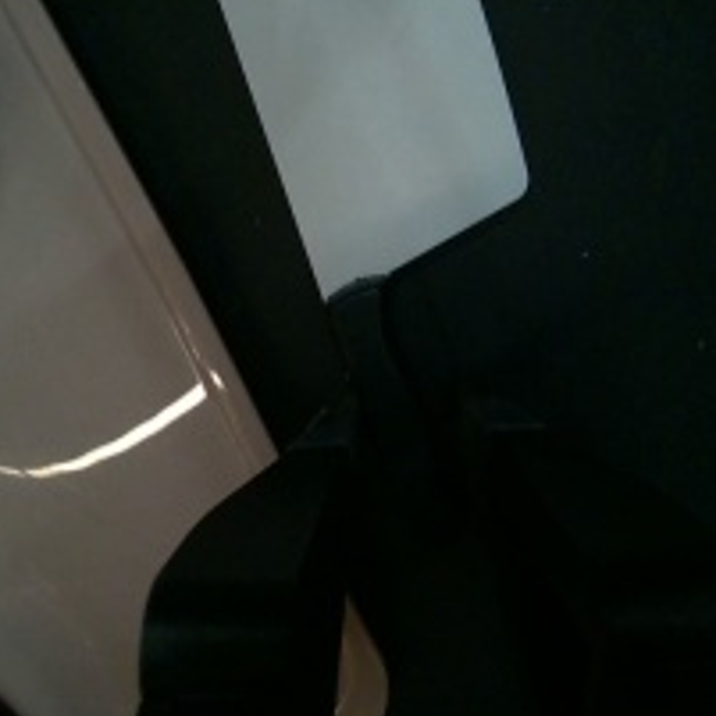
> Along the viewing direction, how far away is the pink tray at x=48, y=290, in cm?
Depth: 15.3 cm.
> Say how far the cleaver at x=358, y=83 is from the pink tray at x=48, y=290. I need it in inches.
Around 3.6 in.
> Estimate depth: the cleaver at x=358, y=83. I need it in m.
The cleaver at x=358, y=83 sits about 0.139 m away.
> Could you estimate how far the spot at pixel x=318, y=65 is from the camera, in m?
Close to 0.139 m.
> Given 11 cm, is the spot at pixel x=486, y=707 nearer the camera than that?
No.
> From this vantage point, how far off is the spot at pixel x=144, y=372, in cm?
I'd estimate 15.3 cm.
